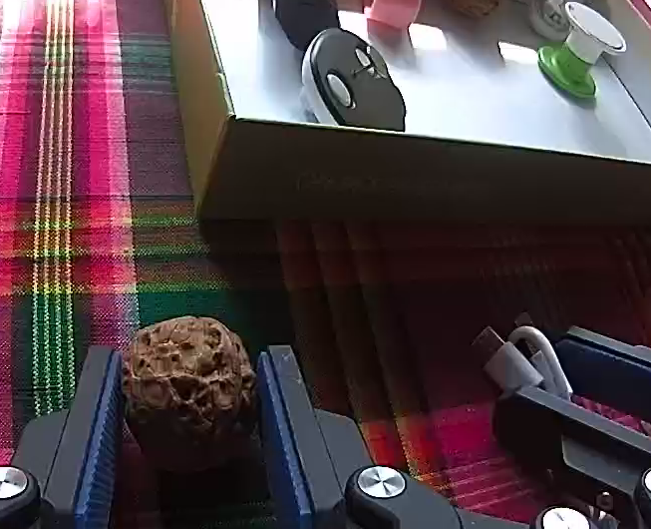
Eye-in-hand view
At which pixel can you see the box, and how far away, in cm?

[465, 181], 16 centimeters

Give the pixel coordinates of a green-and-white stand.

[579, 46]

Tell me the distance from the viewpoint to point [551, 339].

17 centimeters

At which pixel can you see a walnut, and how far away, in cm?

[188, 395], 11 centimeters

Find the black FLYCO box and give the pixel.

no black FLYCO box visible

